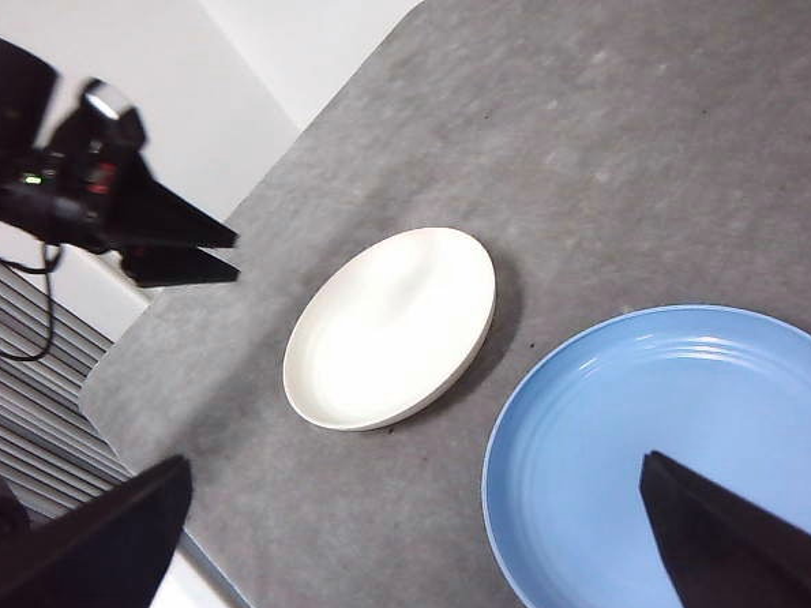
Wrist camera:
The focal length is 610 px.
Query: Would a 700 mm advance of the TCP along its approach vector fall short of the white plate at (391, 327)? Return a boolean.
Result: False
Query: What's the fingertip-to-target distance if the target is the blue plate at (705, 409)? Tell me briefly.
Result: 270 mm in a straight line.
Query: lateral offset of the white plate at (391, 327) from the gripper fingers? Tell me briefly.
Result: About 20 mm left, I think.
